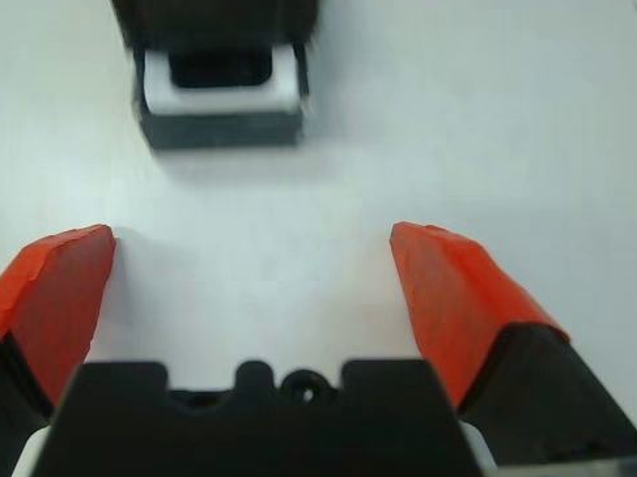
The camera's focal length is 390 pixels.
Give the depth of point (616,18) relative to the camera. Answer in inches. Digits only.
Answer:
6.9
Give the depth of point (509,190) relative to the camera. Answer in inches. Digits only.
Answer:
5.6
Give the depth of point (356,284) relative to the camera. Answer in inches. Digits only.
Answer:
4.8
